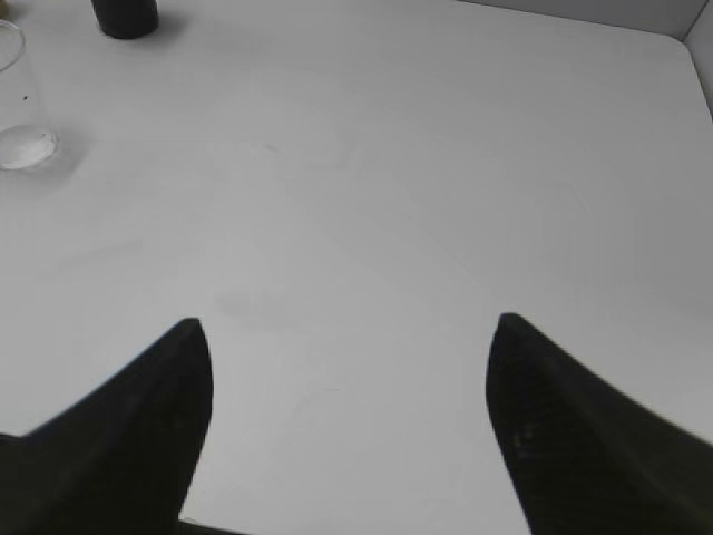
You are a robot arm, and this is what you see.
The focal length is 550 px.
- If I'm looking through this camera, how far away is the surface at (451, 216)?
A) 223.5 centimeters
B) 43.9 centimeters
C) 75.5 centimeters
D) 129.9 centimeters
- B)
- Camera-wise, the surface at (447, 37) or the cup at (17, 100), which is closer?
A) the surface at (447, 37)
B) the cup at (17, 100)
- B)
- What is the range offset of the surface at (682, 96) behind the surface at (81, 483)?
A) 32.8 centimeters
B) 48.8 centimeters
C) 72.5 centimeters
- B)
- The surface at (238, 64) is how far from the camera?
A) 53.3 centimeters
B) 24.6 centimeters
- A)
